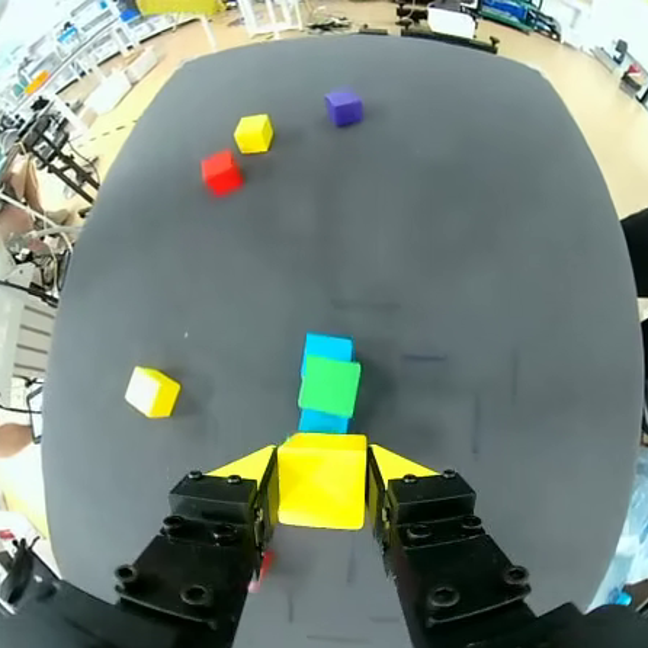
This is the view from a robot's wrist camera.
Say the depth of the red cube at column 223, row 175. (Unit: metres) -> 0.245
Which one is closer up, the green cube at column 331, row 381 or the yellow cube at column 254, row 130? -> green cube
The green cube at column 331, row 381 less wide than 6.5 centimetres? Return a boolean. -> True
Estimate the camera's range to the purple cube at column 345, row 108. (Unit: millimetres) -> 251
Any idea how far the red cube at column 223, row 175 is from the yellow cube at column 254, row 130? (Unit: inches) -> 2.4
